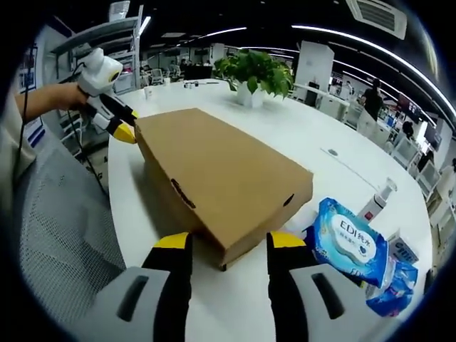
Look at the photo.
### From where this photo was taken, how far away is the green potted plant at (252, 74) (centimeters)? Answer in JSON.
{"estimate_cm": 54.5}

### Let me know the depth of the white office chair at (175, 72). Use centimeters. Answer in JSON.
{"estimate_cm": 477.8}

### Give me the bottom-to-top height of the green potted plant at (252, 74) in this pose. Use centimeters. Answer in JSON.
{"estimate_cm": 25.3}

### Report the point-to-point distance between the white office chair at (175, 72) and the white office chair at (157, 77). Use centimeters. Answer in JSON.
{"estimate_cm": 85.3}

